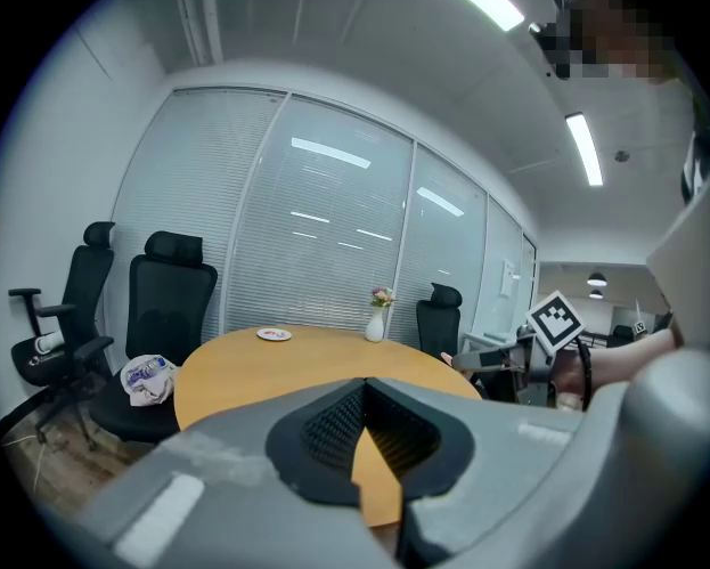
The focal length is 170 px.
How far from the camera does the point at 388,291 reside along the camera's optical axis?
2.933ft

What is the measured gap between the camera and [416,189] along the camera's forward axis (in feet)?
4.001

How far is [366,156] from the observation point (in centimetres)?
108.8

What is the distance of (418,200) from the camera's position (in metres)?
1.229

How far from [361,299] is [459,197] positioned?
134.4cm

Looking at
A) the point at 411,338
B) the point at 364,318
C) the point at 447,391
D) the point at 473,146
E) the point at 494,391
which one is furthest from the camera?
the point at 473,146

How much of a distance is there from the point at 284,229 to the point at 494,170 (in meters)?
2.567

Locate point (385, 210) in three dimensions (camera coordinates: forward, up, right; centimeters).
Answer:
(115.3, 52.6, 21.6)

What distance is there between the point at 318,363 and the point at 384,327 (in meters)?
0.713

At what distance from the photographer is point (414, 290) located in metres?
1.254

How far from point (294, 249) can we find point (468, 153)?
2.117 meters

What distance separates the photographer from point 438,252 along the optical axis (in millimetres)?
1313

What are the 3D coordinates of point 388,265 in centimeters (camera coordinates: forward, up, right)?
(118.1, 13.6, 23.0)

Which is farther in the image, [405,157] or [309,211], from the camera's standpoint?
[405,157]

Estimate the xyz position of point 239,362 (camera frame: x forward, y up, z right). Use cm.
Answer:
(44.4, -23.7, -35.4)

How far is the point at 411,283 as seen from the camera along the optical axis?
124.2 cm

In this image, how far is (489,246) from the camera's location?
1559 millimetres

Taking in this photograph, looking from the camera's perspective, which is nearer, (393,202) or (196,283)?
(196,283)

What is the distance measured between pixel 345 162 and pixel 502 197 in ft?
6.703

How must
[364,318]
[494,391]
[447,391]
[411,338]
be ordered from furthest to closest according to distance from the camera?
[411,338] → [364,318] → [447,391] → [494,391]

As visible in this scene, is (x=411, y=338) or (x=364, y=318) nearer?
(x=364, y=318)

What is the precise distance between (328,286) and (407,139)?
1400 millimetres

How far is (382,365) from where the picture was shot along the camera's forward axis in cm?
63.4
